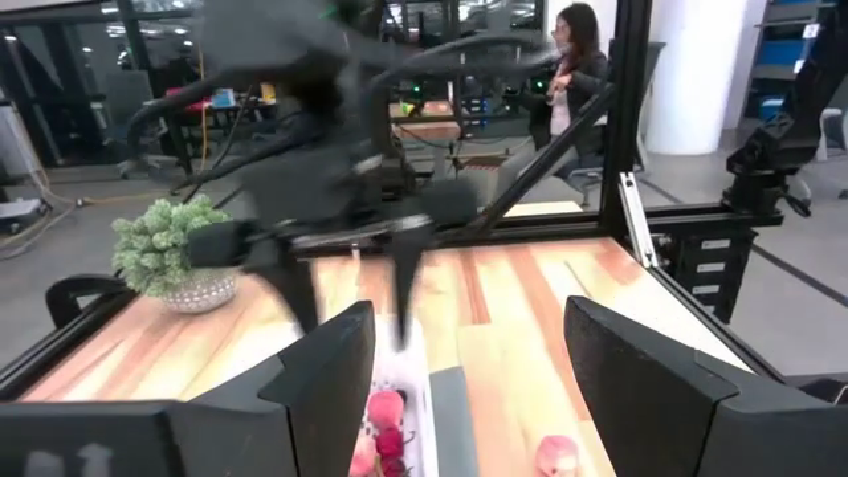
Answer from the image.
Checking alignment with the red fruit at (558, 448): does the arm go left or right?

I'm going with right.

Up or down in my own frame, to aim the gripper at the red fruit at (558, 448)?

The gripper should go down.

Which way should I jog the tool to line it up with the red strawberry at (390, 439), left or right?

Hmm, left.

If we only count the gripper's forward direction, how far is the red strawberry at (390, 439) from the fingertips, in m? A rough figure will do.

About 0.16 m, forward only.

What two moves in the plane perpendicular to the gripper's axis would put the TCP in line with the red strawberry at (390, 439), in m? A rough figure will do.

Move 0.04 m left and 0.20 m down.

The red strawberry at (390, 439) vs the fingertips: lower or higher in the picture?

In the picture, the red strawberry at (390, 439) appears lower than the fingertips.

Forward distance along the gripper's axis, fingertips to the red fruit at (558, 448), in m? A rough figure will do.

About 0.15 m, forward only.

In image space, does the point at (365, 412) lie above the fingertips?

No.

